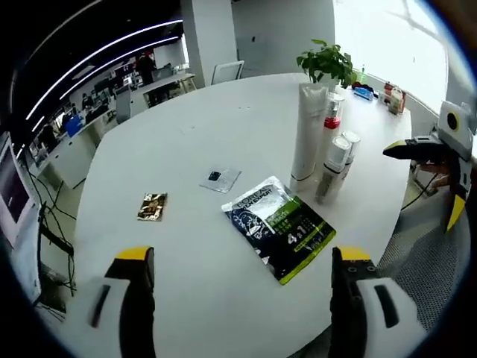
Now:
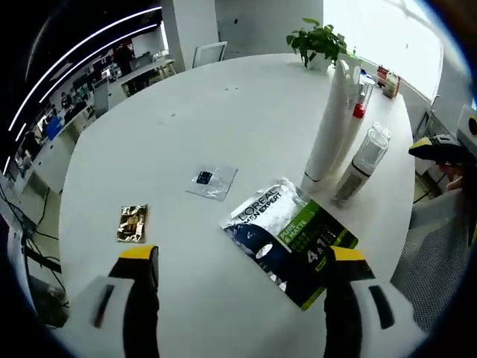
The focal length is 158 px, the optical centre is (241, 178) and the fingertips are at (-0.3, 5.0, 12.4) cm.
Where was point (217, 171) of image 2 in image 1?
[226, 171]
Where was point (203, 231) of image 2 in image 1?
[208, 215]
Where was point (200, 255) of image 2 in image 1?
[203, 231]
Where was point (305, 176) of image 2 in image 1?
[292, 177]
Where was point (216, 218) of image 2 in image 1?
[219, 205]
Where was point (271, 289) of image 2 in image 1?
[256, 261]
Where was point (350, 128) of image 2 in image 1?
[324, 137]
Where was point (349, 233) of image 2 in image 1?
[328, 225]
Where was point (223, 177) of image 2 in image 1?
[229, 176]
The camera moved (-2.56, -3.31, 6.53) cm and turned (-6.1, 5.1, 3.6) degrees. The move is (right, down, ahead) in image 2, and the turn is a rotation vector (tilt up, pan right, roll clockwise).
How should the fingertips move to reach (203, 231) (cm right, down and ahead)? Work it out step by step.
Match in image 1: (208, 215)
Lens distortion: too large to triangulate
Depth ≈ 19.6 cm
Right of the camera ≈ -5.1 cm
Down from the camera ≈ 7.0 cm
Offset = (right, down, depth) − fingertips = (-5.1, 7.0, 19.6) − (-0.3, 5.0, 12.4) = (-4.8, 2.0, 7.2) cm
Between the fingers? no
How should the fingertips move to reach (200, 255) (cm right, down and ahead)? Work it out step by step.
Match in image 1: (203, 231)
Lens distortion: too large to triangulate
Depth ≈ 17.6 cm
Right of the camera ≈ -5.2 cm
Down from the camera ≈ 9.6 cm
Offset = (right, down, depth) − fingertips = (-5.2, 9.6, 17.6) − (-0.3, 5.0, 12.4) = (-4.9, 4.6, 5.2) cm
Between the fingers? no
